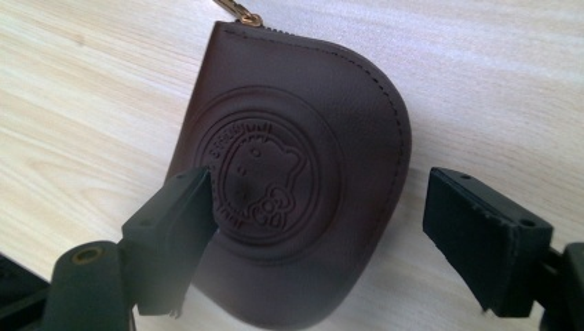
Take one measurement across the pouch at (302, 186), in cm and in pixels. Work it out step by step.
True span ≈ 8.3 cm
Edge pixels: (176, 146), (390, 215)
Apparent span = √((390 − 176)² + (215 − 146)²) = 225 px
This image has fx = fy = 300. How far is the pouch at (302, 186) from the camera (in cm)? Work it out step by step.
Distance from the camera = focal length × true span / apparent span = 300 × 8.3 / 225 = 11.1 cm
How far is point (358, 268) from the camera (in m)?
0.103
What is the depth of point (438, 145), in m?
0.113
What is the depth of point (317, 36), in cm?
11.9
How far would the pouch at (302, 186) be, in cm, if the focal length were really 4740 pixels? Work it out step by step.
Distance from the camera = focal length × true span / apparent span = 4740 × 8.3 / 225 = 174.9 cm
